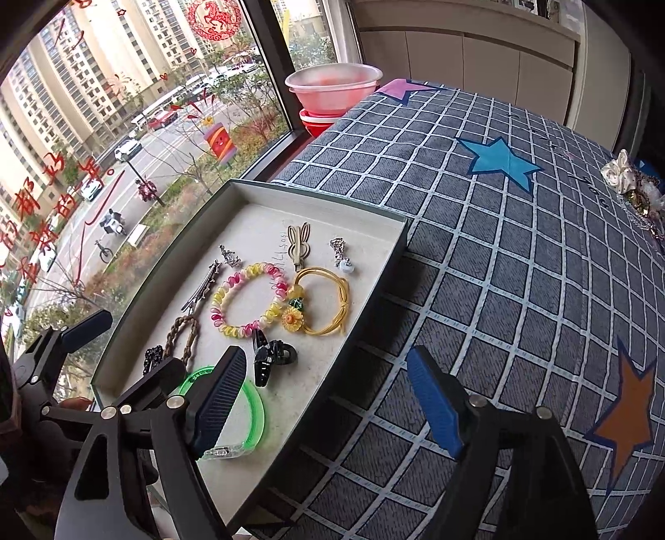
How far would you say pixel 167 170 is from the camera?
2.308ft

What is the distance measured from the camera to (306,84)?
876mm

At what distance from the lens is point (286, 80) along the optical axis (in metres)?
0.79

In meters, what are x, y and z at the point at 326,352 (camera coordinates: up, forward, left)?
(-0.050, 0.179, 0.000)

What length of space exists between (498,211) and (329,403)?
23.7cm

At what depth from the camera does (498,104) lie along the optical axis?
33.0 cm

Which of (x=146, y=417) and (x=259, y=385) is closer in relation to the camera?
(x=146, y=417)

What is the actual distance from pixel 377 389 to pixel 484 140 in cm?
35.3

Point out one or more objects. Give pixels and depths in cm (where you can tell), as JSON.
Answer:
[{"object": "green bangle", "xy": [258, 409]}, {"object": "shallow grey tray", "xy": [375, 287], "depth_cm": 16.4}, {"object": "pink-yellow coil bracelet", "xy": [245, 305]}, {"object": "braided brown tie", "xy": [183, 337]}, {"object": "cream scrunchie", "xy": [627, 175]}, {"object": "yellow sunflower hair tie", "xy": [322, 301]}]

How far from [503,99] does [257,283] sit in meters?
1.44

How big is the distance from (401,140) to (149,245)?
34.17 inches

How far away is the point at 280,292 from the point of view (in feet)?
0.66

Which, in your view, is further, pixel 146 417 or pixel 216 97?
pixel 216 97

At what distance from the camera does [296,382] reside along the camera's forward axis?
0.17 metres

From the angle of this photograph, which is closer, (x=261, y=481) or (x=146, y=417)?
(x=146, y=417)

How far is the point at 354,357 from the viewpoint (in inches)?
6.95

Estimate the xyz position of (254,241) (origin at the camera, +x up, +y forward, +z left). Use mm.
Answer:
(43, 249, 72)

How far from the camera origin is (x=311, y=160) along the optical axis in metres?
0.30
